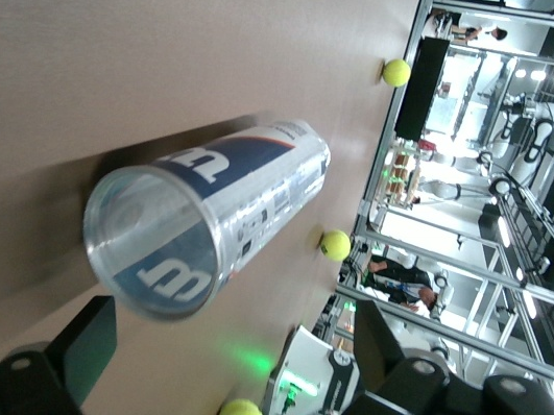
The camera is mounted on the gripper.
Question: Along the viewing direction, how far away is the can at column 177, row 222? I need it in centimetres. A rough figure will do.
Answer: ~22 cm

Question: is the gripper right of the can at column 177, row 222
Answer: yes

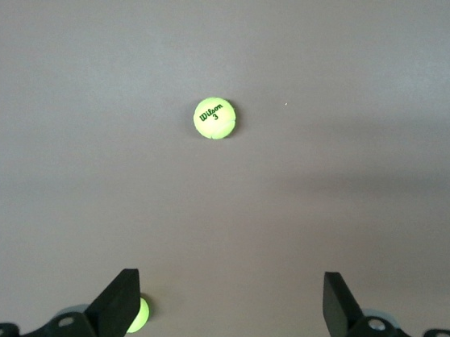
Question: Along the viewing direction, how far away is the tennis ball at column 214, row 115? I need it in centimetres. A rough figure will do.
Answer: ~50 cm

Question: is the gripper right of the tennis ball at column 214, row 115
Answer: yes

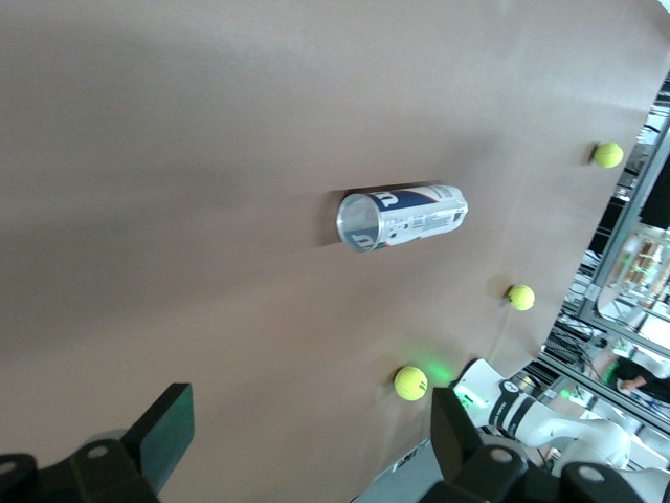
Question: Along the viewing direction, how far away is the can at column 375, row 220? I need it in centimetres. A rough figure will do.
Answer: ~50 cm

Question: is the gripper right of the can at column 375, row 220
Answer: no

